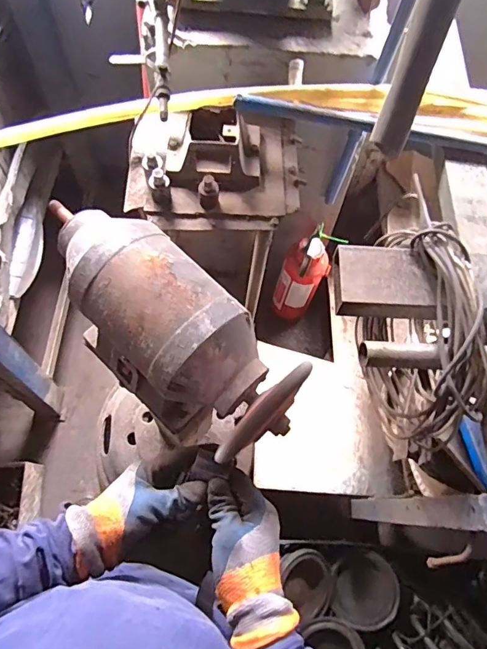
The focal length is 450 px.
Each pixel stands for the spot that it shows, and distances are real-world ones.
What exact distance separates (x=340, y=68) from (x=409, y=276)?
0.497 m

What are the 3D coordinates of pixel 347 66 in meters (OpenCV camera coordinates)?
(0.207, -0.516, 0.909)

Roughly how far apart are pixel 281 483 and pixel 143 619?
885 mm

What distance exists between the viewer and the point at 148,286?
0.436 m

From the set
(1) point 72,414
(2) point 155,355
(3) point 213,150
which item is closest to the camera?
(2) point 155,355

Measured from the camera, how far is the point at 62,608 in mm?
350

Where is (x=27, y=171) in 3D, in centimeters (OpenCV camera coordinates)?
(-62.5, -44.2, 131.3)

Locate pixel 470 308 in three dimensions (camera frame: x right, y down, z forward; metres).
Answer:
(0.309, -0.022, 0.617)

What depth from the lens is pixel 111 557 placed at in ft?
1.401

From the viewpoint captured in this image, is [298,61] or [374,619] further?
[374,619]

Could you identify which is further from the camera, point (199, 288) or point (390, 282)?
point (390, 282)

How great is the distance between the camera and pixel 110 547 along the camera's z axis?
423 millimetres

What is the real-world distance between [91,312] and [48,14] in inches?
48.81

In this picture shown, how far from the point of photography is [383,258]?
0.693 m

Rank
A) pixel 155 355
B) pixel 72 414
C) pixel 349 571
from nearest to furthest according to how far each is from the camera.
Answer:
pixel 155 355, pixel 349 571, pixel 72 414

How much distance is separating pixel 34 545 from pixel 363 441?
1158 millimetres

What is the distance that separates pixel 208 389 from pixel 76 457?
1236 mm

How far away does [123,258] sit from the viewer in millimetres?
450

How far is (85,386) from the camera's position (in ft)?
4.975

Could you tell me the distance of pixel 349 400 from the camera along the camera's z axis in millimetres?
1423

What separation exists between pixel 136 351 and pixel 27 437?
121.8 cm

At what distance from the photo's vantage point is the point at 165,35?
759mm

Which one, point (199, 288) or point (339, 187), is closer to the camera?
point (199, 288)
